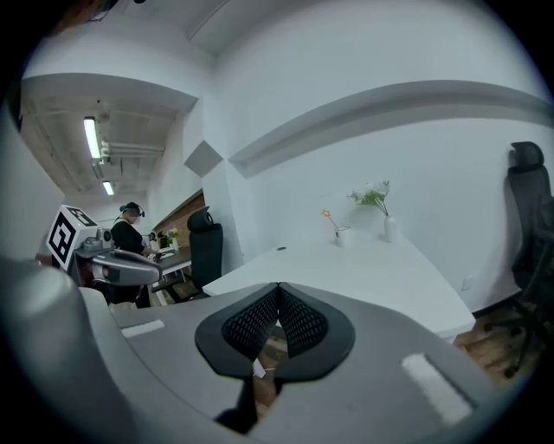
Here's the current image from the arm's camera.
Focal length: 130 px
the cup at <341, 234> depth value ... 60.7cm
the spot at <188, 143> or the orange-tipped stick at <328, 216> nearer camera ... the orange-tipped stick at <328, 216>
camera-to-spot at <361, 290> distance ... 28.8cm
distance camera to the spot at <356, 115> ... 56.2cm
